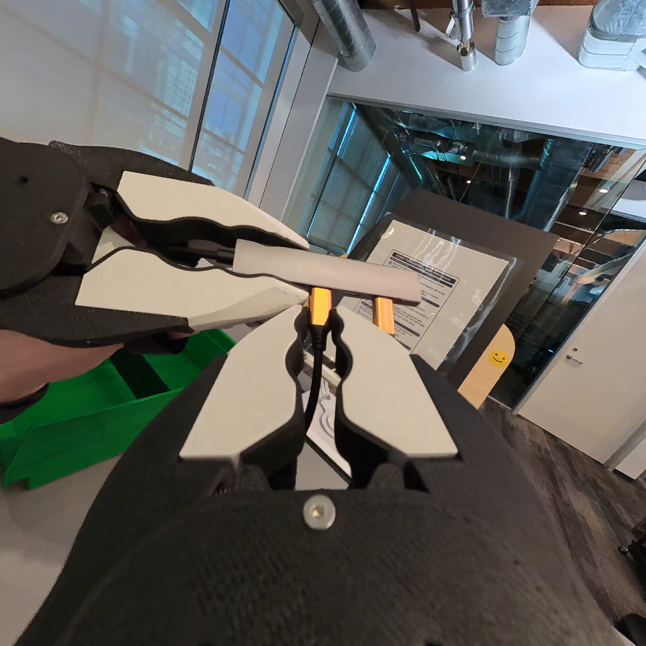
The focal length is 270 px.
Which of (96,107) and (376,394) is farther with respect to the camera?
(96,107)

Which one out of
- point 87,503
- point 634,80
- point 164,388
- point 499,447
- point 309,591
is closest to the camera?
point 309,591

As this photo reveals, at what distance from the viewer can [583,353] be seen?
3.042 metres

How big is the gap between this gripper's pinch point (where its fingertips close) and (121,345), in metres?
0.114

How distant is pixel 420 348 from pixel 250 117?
3.486 m

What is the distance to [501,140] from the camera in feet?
10.228

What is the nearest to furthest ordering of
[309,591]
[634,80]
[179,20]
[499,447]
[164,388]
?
[309,591] → [499,447] → [164,388] → [634,80] → [179,20]

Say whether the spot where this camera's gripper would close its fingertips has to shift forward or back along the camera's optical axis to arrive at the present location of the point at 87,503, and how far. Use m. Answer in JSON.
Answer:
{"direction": "forward", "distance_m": 0.147}

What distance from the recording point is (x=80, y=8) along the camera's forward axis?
1771 millimetres

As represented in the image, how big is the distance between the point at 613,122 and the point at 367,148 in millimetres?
3469

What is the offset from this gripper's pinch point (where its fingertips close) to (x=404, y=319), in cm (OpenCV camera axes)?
(13.8, 0.1, 31.2)

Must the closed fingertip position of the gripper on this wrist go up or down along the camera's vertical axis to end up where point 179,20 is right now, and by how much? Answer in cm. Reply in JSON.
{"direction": "up", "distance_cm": 238.0}

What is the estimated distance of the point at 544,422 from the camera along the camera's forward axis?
10.678 feet

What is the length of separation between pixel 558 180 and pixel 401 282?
4945 millimetres

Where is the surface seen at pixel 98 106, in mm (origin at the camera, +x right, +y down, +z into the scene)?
(-1693, -1635, 2043)

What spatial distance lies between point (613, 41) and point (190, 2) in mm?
2993

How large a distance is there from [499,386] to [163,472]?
4398 millimetres

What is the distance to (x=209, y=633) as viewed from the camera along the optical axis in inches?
1.48

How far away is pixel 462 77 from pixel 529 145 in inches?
64.53

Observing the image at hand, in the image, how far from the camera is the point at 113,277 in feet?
0.357

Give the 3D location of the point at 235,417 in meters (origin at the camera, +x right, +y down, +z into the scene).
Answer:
(-0.023, 0.025, 0.072)

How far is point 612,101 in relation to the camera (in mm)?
1871

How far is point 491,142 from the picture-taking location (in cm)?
323.6

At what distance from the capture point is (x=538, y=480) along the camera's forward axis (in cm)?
214.9

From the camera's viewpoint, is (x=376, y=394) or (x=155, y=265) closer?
(x=376, y=394)

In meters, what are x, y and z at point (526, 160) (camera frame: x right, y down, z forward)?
(2.583, -2.062, 3.442)

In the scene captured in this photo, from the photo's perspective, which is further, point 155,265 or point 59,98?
point 59,98
